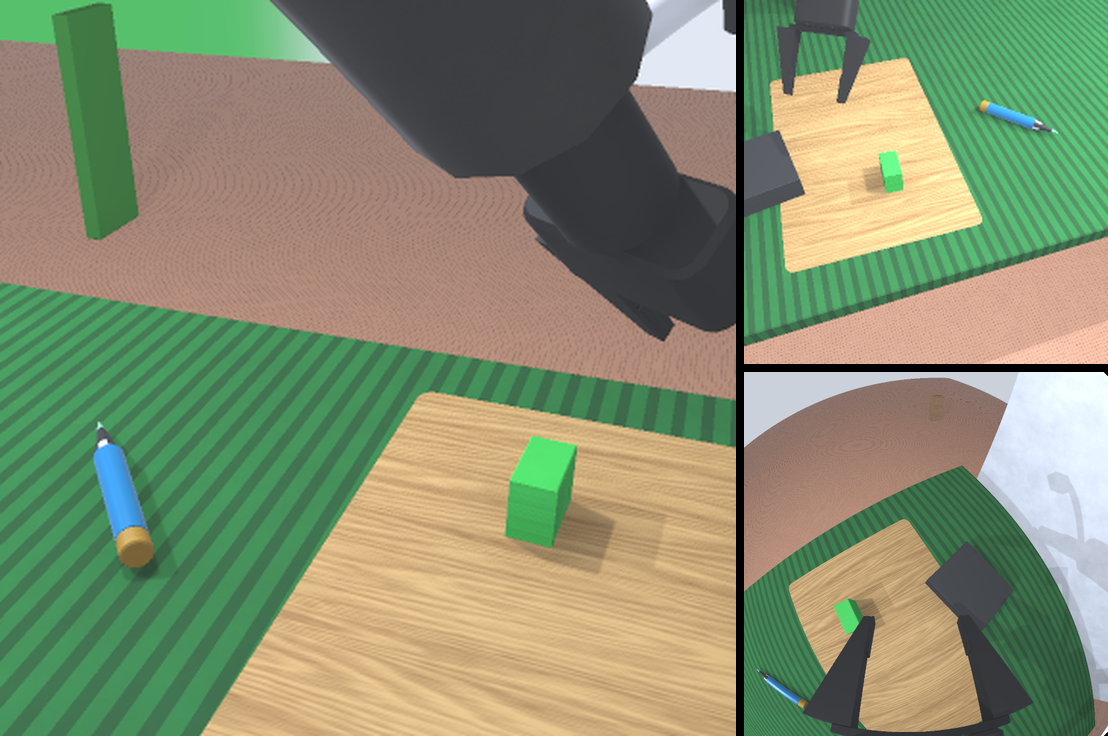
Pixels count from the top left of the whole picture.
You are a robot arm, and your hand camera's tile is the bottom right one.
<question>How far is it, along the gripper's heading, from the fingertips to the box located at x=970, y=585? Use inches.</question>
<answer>4.1</answer>
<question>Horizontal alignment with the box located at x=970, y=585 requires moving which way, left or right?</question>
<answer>right</answer>
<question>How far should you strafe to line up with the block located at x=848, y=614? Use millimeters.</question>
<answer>left by 91</answer>
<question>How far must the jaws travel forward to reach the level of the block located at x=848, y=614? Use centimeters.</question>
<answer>7.1</answer>
